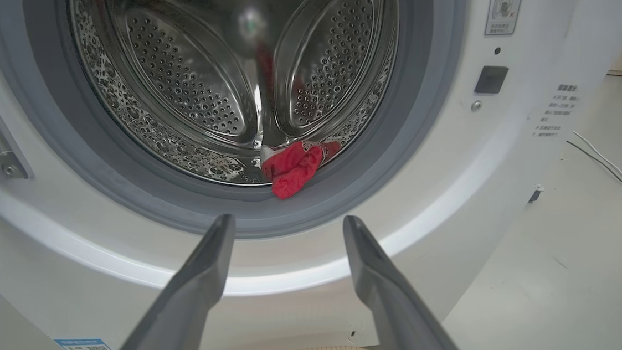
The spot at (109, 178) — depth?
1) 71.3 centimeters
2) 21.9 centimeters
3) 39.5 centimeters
2) 21.9 centimeters

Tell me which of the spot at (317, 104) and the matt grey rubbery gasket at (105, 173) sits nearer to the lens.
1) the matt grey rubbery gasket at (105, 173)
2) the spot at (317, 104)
1) the matt grey rubbery gasket at (105, 173)

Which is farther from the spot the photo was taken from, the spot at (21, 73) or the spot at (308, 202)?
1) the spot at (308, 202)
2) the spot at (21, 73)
1) the spot at (308, 202)

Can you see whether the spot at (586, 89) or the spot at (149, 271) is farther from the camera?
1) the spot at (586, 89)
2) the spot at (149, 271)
2) the spot at (149, 271)

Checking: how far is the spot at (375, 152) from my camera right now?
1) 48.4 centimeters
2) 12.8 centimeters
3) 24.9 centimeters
3) 24.9 centimeters

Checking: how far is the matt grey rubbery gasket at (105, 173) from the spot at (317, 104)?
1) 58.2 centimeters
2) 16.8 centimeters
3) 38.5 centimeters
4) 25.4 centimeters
3) 38.5 centimeters

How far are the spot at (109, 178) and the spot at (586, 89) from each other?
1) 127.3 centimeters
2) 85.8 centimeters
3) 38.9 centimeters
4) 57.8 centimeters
3) 38.9 centimeters

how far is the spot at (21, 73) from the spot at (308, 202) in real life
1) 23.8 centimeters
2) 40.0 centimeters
1) 23.8 centimeters

